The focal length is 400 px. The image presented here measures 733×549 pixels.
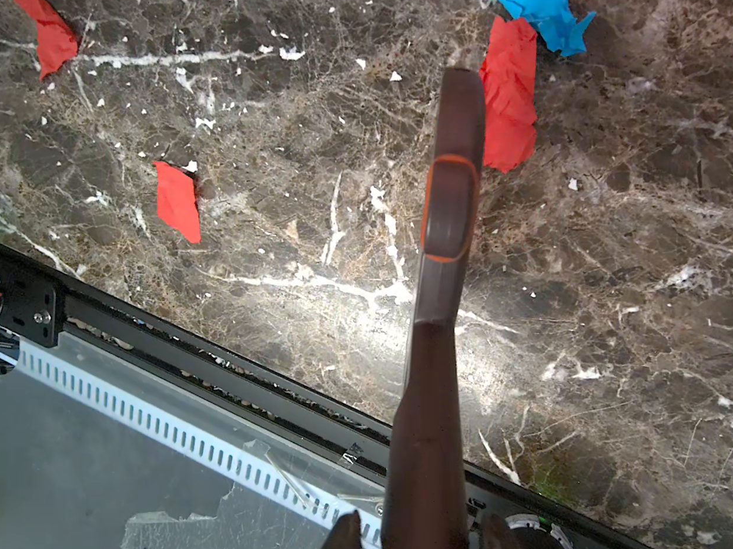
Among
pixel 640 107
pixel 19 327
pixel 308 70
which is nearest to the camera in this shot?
pixel 640 107

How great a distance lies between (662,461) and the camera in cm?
27.0

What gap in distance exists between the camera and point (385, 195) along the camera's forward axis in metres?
0.321

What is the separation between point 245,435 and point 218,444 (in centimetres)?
3.6

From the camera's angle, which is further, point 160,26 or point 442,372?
point 160,26

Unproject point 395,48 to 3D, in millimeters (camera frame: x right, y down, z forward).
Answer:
(24, -153, 303)

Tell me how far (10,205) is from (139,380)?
0.209 m

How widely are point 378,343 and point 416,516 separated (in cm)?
25.8

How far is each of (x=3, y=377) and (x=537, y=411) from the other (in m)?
0.590

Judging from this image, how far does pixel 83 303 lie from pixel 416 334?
0.436 m

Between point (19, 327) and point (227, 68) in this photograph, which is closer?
point (227, 68)

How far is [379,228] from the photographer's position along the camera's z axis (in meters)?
0.326

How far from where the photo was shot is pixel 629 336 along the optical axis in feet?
0.882

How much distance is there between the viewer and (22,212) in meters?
0.453

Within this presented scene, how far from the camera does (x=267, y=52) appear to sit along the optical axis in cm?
33.8

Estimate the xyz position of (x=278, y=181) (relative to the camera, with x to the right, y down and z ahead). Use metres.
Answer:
(-0.070, -0.070, 0.351)

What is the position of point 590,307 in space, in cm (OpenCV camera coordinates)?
(16.9, 2.3, 27.6)

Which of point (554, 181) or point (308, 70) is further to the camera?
point (308, 70)

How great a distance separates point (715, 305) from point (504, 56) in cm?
21.7

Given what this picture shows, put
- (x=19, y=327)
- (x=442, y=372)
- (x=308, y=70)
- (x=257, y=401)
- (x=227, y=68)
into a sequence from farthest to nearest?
(x=19, y=327), (x=257, y=401), (x=227, y=68), (x=308, y=70), (x=442, y=372)

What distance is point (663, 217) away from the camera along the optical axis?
25.3 centimetres

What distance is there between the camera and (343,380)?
0.357m

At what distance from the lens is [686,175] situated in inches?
9.67
